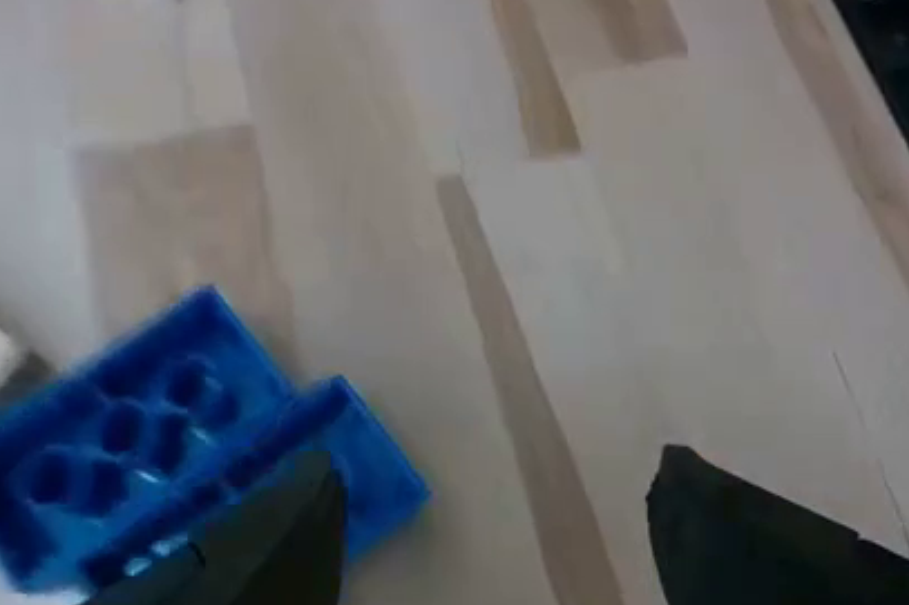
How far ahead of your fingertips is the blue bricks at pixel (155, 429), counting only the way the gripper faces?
0.034 m
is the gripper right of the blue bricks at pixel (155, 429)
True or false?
True
